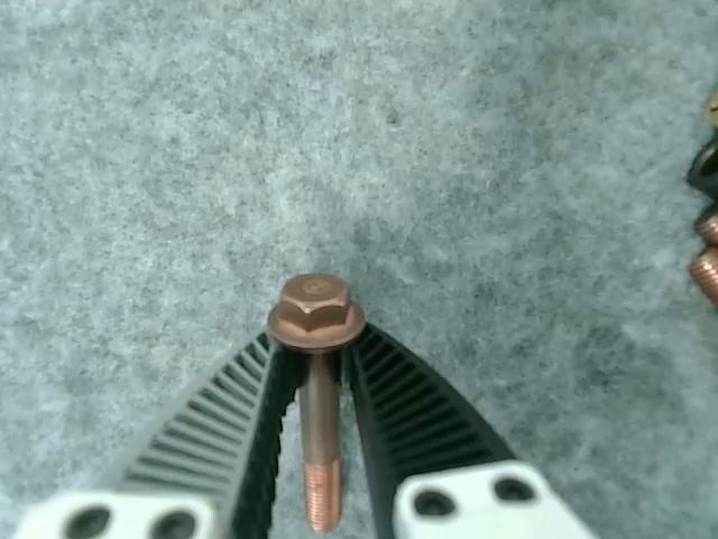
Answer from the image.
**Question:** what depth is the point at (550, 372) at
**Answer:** Looks like 14.8cm.

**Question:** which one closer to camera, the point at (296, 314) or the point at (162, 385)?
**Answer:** the point at (296, 314)

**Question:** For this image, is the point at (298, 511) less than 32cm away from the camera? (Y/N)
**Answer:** Y

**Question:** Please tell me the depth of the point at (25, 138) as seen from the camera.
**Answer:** About 15.2cm.

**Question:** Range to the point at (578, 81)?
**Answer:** About 14.9cm from the camera.

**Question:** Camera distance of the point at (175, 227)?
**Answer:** Around 15.0cm.

